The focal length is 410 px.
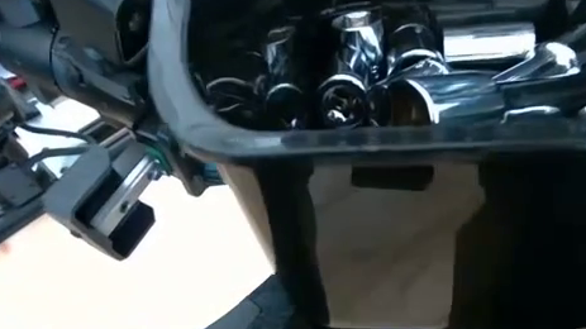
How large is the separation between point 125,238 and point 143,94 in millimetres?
78

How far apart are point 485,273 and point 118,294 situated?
1.279ft

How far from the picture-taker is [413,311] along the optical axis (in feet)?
0.230

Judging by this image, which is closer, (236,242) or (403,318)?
(403,318)

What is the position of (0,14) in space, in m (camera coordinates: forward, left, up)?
(0.216, 0.141, 0.073)

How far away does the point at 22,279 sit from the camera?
16.40 inches

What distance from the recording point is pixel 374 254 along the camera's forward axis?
0.202 feet

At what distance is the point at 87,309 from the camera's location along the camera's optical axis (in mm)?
378

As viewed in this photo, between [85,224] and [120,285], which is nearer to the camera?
[85,224]

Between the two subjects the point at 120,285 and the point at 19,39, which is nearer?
the point at 19,39

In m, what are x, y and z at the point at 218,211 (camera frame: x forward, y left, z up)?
(0.432, 0.077, -0.050)

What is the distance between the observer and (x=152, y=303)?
37.0 centimetres

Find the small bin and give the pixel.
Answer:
(432, 151)

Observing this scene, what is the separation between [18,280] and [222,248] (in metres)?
0.204

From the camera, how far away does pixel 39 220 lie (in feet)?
1.540

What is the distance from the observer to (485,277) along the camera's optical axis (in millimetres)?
61

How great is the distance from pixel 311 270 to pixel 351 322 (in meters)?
0.017

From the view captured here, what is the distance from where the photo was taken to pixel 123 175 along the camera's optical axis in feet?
0.653
